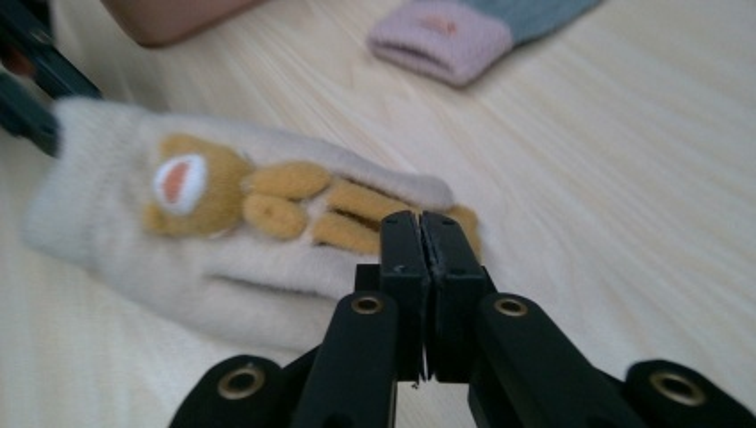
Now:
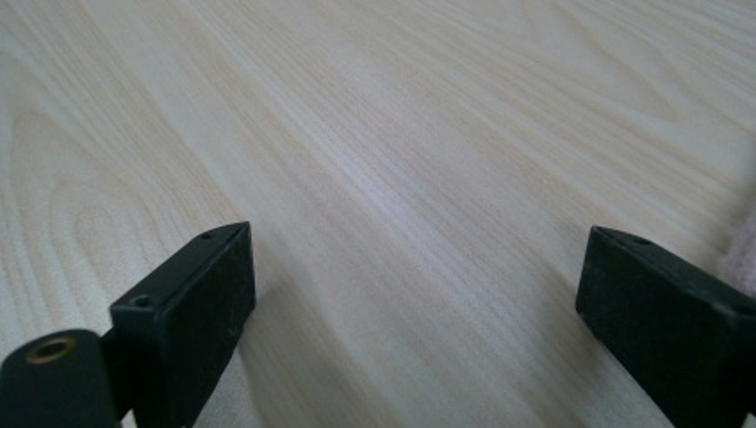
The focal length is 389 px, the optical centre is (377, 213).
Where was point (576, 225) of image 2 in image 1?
out of view
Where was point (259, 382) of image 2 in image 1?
out of view
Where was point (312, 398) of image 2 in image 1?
out of view
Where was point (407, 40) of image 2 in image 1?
hidden
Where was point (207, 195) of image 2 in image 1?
out of view
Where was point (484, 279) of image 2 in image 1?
out of view
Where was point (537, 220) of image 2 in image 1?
out of view
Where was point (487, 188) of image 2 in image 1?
out of view
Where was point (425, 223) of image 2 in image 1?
out of view
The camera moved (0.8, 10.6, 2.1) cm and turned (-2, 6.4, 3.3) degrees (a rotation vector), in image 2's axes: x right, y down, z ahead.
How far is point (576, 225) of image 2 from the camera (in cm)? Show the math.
In image 1: out of view, so can't triangulate
Depth ≈ 11.2 cm
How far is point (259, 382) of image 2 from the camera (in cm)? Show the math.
In image 1: out of view, so can't triangulate
Depth ≈ 9.2 cm
